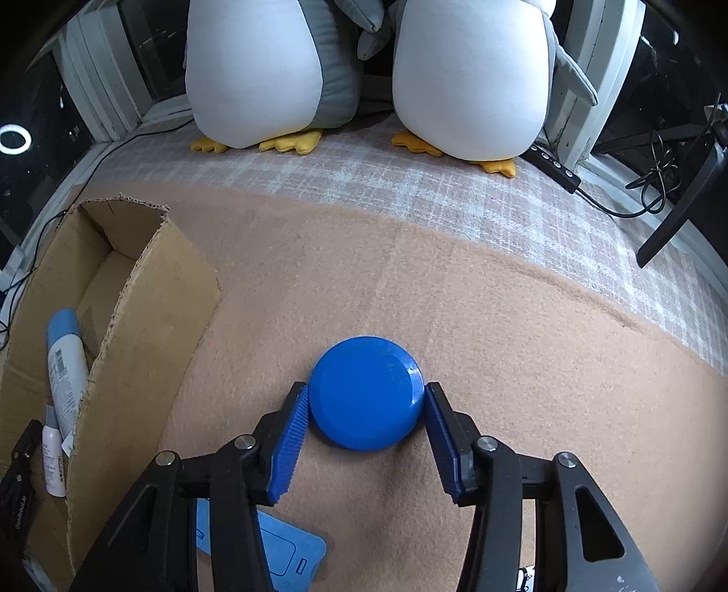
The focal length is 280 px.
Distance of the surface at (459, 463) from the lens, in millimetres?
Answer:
The depth is 69 millimetres.
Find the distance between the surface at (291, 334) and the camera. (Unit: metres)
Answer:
Somewhere near 0.140 metres.
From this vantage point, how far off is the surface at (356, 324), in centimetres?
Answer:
14.1 centimetres.
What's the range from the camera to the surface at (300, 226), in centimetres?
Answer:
Estimated at 16.8 centimetres.
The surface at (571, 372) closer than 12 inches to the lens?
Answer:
yes
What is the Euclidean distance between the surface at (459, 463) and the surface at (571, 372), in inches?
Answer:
roughly 4.2 inches
